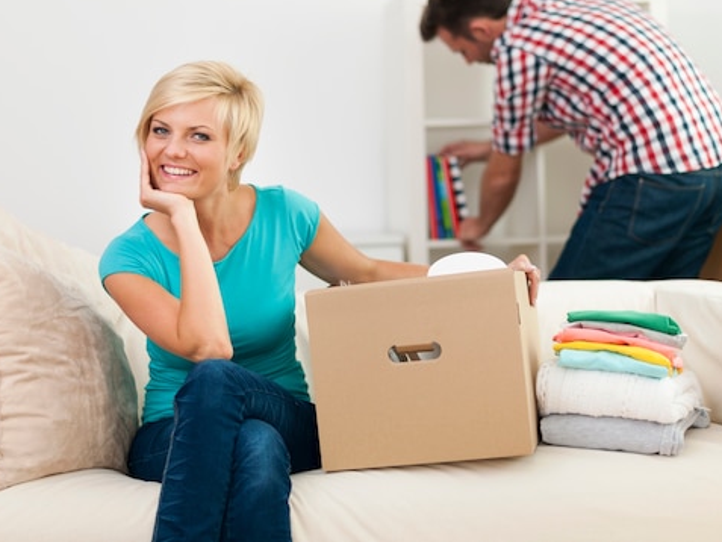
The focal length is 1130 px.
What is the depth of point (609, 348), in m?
1.80
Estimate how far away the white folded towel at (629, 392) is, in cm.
177.2
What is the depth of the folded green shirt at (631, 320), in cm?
185.3
